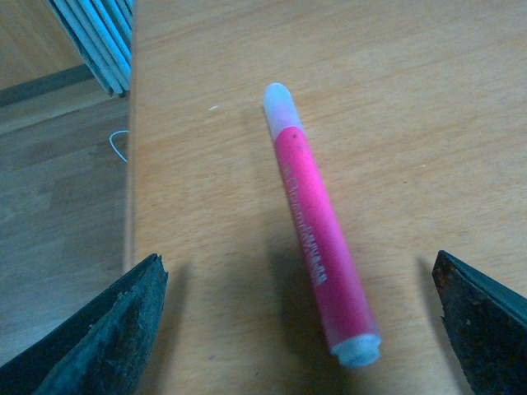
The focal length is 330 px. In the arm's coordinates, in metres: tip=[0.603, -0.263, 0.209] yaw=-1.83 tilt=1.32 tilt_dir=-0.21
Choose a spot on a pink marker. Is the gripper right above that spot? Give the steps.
Pink marker: at (318, 234)
Going straight down, the gripper lands at: (298, 306)
Offset right in the image ~ 0.010 m
Offset up in the image ~ 0.017 m
Image right, in the arm's axes = (cos(yaw), sin(yaw)) = (cos(-1.83), sin(-1.83)) = (-0.256, -0.967)
Image up, in the arm's axes = (-sin(yaw), cos(yaw)) = (0.967, -0.256)
Move = offset right * image right + offset up * image up = 0.010 * (-0.256, -0.967) + 0.017 * (0.967, -0.256) = (0.014, -0.014) m
Goal = tip + move = (0.603, -0.263) + (0.014, -0.014) = (0.617, -0.277) m
Length of the move = sqrt(0.014**2 + (-0.014)**2) = 0.01980 m
Lined up (within 0.02 m)? 0.01980 < 0.02, so yes
